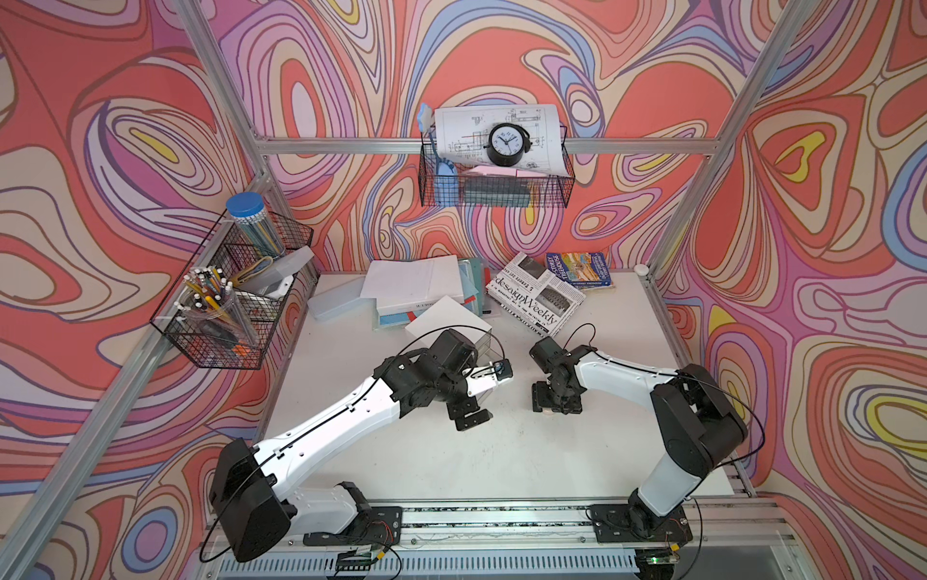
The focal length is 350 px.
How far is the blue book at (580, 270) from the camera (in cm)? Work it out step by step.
Endpoints: (553, 271), (608, 269)
Real size ≈ 18.3 cm
Size in the image = √((608 − 553)² + (271 − 269)²) = 55 px
Depth = focal length × real size / size in the image = 350 × 18.3 / 55 = 116.5 cm
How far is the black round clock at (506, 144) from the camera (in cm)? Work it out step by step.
Endpoints: (489, 135), (524, 153)
Real size ≈ 9.0 cm
Size in the image = √((524 − 489)² + (153 − 135)²) = 39 px
Depth = focal length × real size / size in the image = 350 × 9.0 / 39 = 80.8 cm
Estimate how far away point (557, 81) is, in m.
0.833
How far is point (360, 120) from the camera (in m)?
0.890
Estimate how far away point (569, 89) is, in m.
0.842
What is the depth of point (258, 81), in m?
0.811
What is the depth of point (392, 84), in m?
0.831
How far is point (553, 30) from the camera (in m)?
0.758
